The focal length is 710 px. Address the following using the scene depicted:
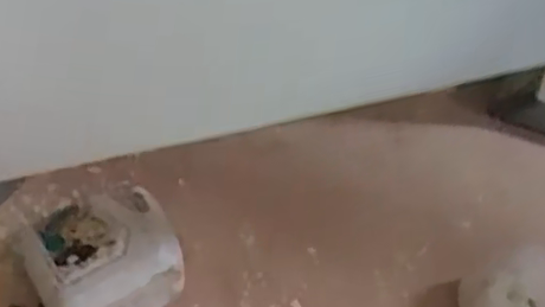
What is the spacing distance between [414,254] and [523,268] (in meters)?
0.132

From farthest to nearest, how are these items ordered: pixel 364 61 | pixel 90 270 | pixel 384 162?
1. pixel 384 162
2. pixel 90 270
3. pixel 364 61

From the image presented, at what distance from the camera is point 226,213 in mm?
926

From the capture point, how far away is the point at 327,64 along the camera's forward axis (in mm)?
529

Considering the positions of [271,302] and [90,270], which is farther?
[271,302]

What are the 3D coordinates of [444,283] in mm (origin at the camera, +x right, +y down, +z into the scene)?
(202, 154, 848)

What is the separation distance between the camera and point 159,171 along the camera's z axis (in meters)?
0.951

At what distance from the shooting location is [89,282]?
2.330 ft

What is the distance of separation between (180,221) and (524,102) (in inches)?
20.50

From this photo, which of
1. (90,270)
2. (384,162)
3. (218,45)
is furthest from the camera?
(384,162)

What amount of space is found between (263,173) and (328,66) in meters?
0.441

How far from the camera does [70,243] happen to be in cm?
74.1

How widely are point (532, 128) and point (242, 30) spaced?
72.4 centimetres

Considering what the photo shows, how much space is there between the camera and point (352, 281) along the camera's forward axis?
0.847 metres

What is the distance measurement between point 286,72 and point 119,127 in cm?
12.9

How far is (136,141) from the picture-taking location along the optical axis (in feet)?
1.759

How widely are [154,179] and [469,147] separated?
425 mm

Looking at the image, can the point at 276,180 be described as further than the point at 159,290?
Yes

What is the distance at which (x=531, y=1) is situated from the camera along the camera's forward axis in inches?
22.09

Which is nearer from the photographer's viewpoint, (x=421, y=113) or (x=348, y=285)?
(x=348, y=285)

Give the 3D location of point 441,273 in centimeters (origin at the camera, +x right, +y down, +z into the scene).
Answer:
(19.9, 14.2, 85.4)

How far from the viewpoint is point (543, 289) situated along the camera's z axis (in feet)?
2.535

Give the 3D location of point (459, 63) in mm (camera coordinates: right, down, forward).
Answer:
(154, -74, 602)
